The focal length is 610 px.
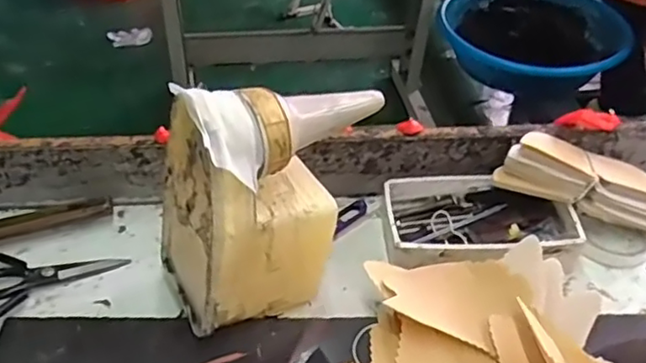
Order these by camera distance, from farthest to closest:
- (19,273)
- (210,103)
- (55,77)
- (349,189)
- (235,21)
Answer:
(235,21)
(55,77)
(349,189)
(19,273)
(210,103)

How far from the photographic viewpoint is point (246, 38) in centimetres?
205.2

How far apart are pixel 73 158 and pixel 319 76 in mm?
1612

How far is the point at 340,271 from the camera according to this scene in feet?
2.03

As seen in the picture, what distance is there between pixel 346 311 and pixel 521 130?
0.893 ft

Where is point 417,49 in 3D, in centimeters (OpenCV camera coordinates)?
(31.7, -44.2, 204.8)

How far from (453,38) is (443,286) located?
1296mm

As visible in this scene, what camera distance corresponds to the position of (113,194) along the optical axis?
67.0 centimetres

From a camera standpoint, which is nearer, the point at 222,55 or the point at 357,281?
the point at 357,281

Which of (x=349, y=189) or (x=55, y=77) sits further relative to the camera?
(x=55, y=77)

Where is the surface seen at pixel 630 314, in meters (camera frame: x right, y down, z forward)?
(0.289, 0.125, 0.575)

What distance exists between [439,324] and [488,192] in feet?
0.64

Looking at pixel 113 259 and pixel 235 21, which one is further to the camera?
pixel 235 21

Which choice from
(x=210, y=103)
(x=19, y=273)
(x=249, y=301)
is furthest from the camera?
(x=19, y=273)

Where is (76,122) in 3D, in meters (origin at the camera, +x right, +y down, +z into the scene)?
(-0.811, -0.195, 2.006)

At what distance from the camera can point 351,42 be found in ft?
6.86

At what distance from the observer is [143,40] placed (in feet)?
7.88

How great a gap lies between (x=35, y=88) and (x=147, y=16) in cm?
62.5

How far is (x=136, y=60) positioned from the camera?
91.55 inches

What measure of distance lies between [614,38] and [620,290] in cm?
146.1

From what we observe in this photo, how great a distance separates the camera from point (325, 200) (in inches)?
20.44

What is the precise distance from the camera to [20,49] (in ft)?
7.67

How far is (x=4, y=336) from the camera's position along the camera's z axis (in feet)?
1.75
